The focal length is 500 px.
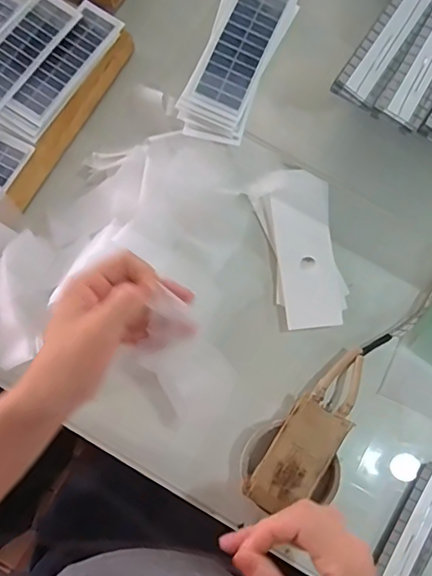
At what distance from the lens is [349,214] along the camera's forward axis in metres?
0.54

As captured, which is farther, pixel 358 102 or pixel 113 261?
pixel 358 102

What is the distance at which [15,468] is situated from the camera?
37.0 cm

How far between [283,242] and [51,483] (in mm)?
524

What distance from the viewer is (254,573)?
0.947ft

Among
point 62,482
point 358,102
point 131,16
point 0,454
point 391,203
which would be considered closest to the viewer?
point 0,454

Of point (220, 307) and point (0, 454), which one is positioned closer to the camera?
point (0, 454)

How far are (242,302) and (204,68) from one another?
205 millimetres

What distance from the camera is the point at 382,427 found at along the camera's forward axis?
46.4 centimetres

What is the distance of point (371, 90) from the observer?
1.480ft

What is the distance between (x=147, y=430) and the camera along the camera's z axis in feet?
1.51

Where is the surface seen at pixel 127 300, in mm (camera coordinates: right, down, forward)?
(-58, 9, 338)

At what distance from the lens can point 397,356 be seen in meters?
0.48

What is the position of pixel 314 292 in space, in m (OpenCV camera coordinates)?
(0.095, 0.005, 0.485)

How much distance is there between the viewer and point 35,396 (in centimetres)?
33.4

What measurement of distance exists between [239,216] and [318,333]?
0.14m

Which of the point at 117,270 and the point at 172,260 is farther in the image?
the point at 172,260

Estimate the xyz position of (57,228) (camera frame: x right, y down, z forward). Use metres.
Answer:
(-0.158, -0.058, 0.523)

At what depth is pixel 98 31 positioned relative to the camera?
0.57 metres

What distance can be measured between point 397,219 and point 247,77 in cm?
21.0

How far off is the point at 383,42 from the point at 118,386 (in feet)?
1.27

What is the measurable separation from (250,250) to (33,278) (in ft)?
0.69

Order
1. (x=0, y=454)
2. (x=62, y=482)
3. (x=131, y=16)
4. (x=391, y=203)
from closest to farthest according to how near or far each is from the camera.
1. (x=0, y=454)
2. (x=391, y=203)
3. (x=131, y=16)
4. (x=62, y=482)
